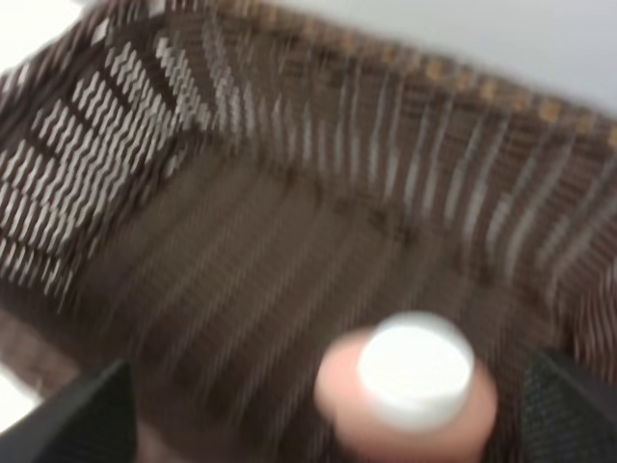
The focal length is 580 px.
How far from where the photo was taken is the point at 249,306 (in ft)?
1.081

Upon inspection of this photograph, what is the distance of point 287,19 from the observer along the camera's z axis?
30.7 cm

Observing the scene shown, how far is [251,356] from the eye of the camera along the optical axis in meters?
0.313

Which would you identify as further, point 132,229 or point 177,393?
point 132,229

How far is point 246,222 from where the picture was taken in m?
0.358

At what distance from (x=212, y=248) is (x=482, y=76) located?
17.9 cm

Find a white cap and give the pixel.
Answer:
(415, 370)

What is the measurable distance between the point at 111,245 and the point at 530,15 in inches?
11.54

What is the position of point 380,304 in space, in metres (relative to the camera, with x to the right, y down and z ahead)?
(0.041, 0.038, 0.322)

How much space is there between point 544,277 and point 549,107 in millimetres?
97

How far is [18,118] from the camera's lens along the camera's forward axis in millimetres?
308

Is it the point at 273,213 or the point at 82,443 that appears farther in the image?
the point at 273,213

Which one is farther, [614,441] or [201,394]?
[201,394]

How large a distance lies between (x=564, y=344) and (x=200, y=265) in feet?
0.671

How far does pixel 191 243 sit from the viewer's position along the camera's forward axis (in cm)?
35.5

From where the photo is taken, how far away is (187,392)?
0.305 m

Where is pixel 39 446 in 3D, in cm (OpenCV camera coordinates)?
(-3.9, 3.0, 8.5)

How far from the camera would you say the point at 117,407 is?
0.364ft
